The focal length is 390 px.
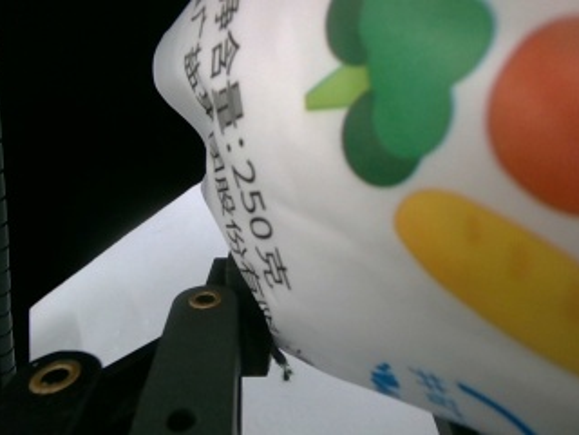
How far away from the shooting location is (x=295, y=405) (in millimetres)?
171

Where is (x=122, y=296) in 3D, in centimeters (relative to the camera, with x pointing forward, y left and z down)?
(29.4, 12.6, 5.9)

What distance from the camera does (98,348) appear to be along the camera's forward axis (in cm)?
25.8

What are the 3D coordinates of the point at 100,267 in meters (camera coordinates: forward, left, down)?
(0.343, 0.166, 0.044)

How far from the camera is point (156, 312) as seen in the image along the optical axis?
26.1 centimetres

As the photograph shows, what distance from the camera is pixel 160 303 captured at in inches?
10.51

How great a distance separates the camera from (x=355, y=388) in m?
0.164

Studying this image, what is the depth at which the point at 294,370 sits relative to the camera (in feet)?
0.605

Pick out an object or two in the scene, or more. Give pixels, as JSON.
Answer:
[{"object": "green leaf", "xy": [415, 96]}]

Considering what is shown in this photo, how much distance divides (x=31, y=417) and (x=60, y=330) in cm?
28.2

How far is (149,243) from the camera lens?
0.336 metres

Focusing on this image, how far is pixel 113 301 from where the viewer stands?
11.56 inches
